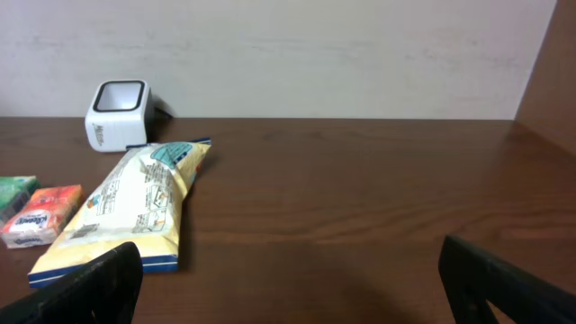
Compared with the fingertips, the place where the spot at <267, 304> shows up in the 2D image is lower.
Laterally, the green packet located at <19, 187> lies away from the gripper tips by 318 mm left.
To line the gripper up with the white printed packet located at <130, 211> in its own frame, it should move 162 mm left and 102 mm down.
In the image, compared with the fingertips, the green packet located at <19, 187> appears higher.
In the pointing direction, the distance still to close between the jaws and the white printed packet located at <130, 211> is 181 mm.
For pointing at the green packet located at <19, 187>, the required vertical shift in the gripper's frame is down.
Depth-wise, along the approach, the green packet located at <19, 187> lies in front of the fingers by 226 mm.
